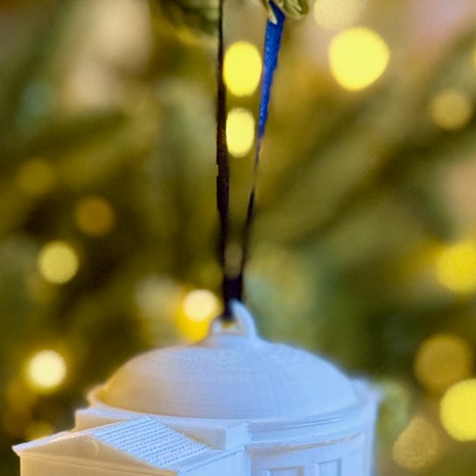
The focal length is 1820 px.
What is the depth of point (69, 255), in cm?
47.6
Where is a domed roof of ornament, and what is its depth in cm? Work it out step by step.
Position in the image: (231, 380)
Opposite edges: (96, 391), (352, 383)
Span in pixels = √((352 - 96)² + (391 - 383)²) = 256 px
Real span ≈ 4.5 cm
Distance from the camera = focal length × real span / span in pixels = 1820 × 4.5 / 256 = 32.0 cm
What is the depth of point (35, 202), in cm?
49.7
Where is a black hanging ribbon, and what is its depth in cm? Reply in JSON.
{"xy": [275, 28], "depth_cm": 33.1}
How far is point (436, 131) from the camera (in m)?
0.493
